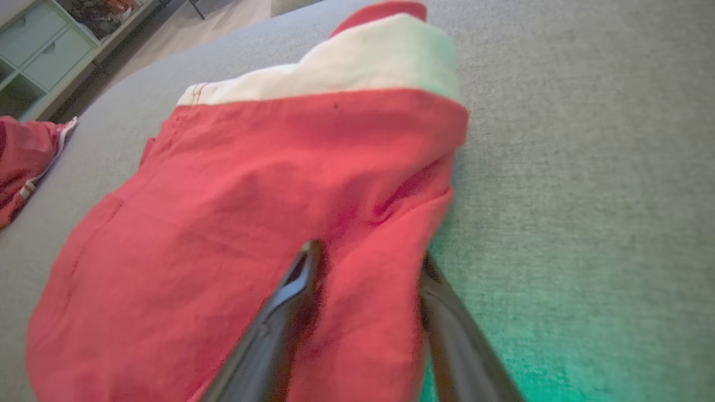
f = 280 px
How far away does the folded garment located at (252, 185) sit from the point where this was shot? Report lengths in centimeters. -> 10.4 centimeters
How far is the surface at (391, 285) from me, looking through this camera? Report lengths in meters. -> 0.078 meters
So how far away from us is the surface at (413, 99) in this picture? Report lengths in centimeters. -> 9.0 centimeters
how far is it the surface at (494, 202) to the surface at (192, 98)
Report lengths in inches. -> 6.1 inches
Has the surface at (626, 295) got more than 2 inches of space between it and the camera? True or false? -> true
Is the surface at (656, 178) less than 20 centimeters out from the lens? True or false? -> true
